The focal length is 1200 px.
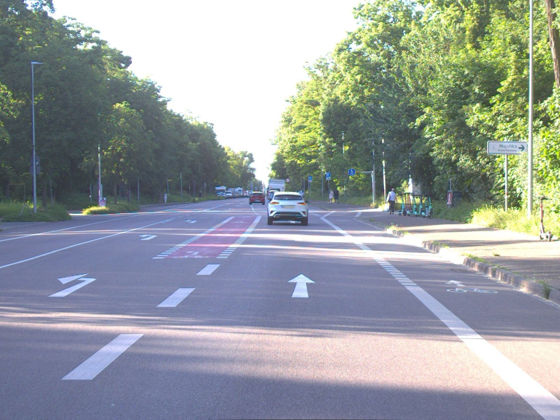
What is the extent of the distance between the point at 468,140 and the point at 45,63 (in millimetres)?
26070

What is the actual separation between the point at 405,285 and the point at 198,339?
8215mm

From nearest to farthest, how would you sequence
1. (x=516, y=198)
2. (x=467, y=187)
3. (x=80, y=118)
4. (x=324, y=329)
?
(x=324, y=329)
(x=516, y=198)
(x=467, y=187)
(x=80, y=118)

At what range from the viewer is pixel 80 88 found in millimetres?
66977

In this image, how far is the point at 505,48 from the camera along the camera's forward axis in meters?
57.3

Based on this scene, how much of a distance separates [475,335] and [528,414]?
4785mm

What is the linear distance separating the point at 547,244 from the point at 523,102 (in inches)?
863

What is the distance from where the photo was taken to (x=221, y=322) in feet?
45.4

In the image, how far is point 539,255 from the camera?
26.8 m

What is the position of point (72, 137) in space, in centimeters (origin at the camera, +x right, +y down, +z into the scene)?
(-1146, -396, 6640)

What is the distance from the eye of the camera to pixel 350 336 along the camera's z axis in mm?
12590

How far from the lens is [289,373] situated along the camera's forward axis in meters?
10.1

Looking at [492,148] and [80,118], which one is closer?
[492,148]

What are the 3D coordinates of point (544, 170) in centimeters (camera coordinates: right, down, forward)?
(881, -130, 3988)

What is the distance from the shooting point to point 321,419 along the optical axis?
8.10m

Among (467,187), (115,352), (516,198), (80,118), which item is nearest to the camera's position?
(115,352)

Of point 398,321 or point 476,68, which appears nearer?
point 398,321

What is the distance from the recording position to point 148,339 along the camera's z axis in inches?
486

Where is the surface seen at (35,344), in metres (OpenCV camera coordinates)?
(-2.44, 1.33, 12.01)

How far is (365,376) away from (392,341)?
2523 mm

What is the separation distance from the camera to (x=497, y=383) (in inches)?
384

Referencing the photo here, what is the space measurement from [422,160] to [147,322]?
2155 inches

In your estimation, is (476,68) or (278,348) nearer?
(278,348)
